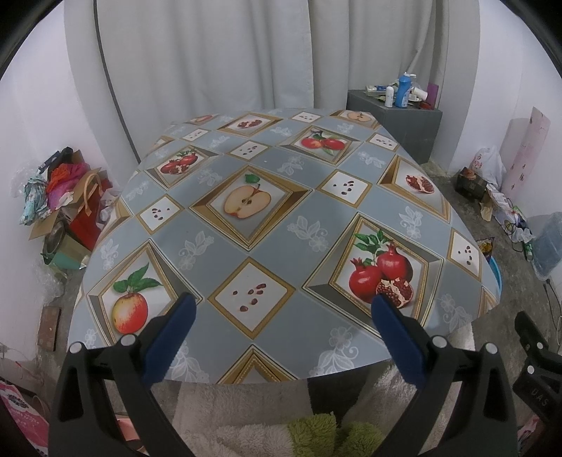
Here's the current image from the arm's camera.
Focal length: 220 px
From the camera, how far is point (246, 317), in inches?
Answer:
7.8in
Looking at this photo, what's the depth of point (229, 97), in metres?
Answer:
1.002m
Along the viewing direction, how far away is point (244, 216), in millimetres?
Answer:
282mm
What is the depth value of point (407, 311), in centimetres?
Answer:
18.0cm
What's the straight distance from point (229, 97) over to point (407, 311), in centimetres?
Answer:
125.4cm
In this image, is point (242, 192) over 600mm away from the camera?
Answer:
No
